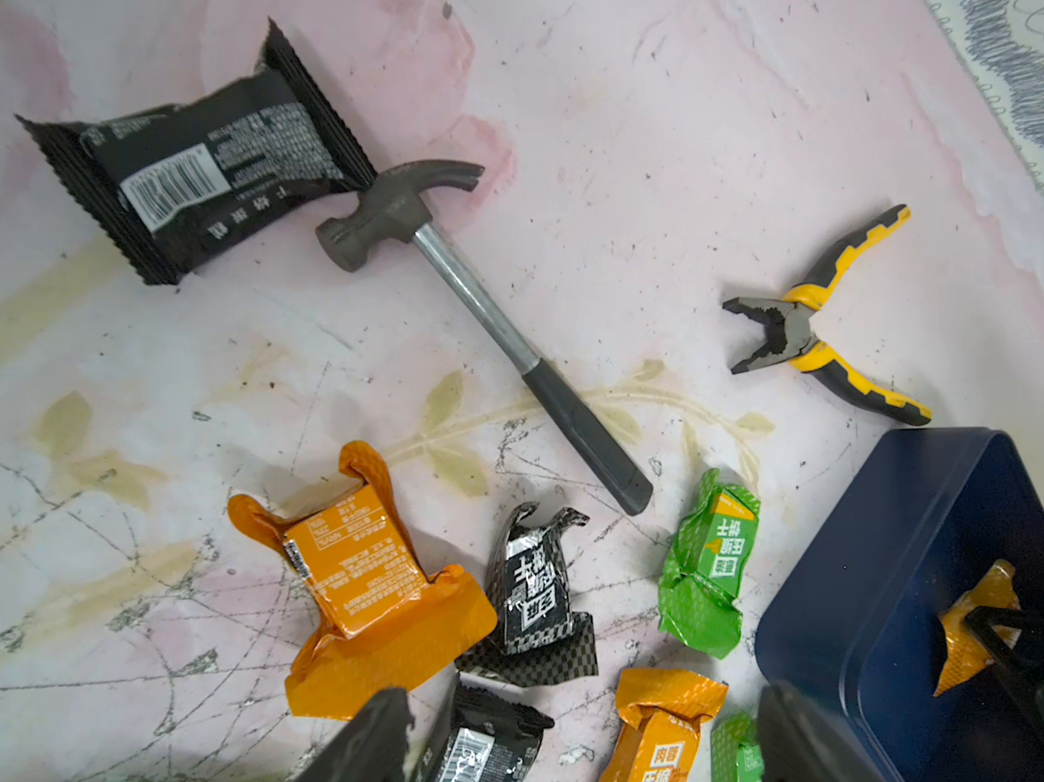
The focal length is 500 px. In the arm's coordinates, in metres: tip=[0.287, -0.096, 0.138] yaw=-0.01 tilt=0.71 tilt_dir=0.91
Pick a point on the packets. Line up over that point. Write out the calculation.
Packets: pixel (707, 565)
Going straight down, the gripper lands at: (453, 595)
Gap right in the image: about 0.116 m
Gap up in the image: about 0.002 m
Image right, in the arm's axes = (cos(yaw), sin(yaw)) = (cos(-0.01), sin(-0.01)) = (1.000, -0.010)
Image up, in the arm's axes = (-sin(yaw), cos(yaw)) = (0.010, 1.000)
Move = gap right * image right + gap up * image up = 0.116 * (1.000, -0.010) + 0.002 * (0.010, 1.000) = (0.116, 0.001) m
Target = tip + move = (0.287, -0.096) + (0.116, 0.001) = (0.403, -0.095) m
Length of the move = sqrt(0.116^2 + 0.001^2) = 0.116 m
Lined up before moving (within 0.02 m)? 0.116 >= 0.02, so no
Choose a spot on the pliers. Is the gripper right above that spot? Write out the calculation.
Pliers: pixel (803, 332)
Going straight down, the gripper lands at: (453, 595)
Gap right in the image: about 0.188 m
Gap up in the image: about 0.116 m
Image right, in the arm's axes = (cos(yaw), sin(yaw)) = (cos(-0.01), sin(-0.01)) = (1.000, -0.010)
Image up, in the arm's axes = (-sin(yaw), cos(yaw)) = (0.010, 1.000)
Move = gap right * image right + gap up * image up = 0.188 * (1.000, -0.010) + 0.116 * (0.010, 1.000) = (0.189, 0.114) m
Target = tip + move = (0.287, -0.096) + (0.189, 0.114) = (0.476, 0.018) m
Length of the move = sqrt(0.189^2 + 0.114^2) = 0.221 m
Lined up (within 0.02 m)? 0.221 >= 0.02, so no
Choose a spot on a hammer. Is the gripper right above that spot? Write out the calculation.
Hammer: pixel (484, 306)
Going straight down, the gripper lands at: (453, 595)
Gap right in the image: about 0.010 m
Gap up in the image: about 0.106 m
Image right, in the arm's axes = (cos(yaw), sin(yaw)) = (cos(-0.01), sin(-0.01)) = (1.000, -0.010)
Image up, in the arm's axes = (-sin(yaw), cos(yaw)) = (0.010, 1.000)
Move = gap right * image right + gap up * image up = 0.010 * (1.000, -0.010) + 0.106 * (0.010, 1.000) = (0.011, 0.106) m
Target = tip + move = (0.287, -0.096) + (0.011, 0.106) = (0.298, 0.010) m
Length of the move = sqrt(0.011^2 + 0.106^2) = 0.107 m
Lined up (within 0.02 m)? 0.107 >= 0.02, so no
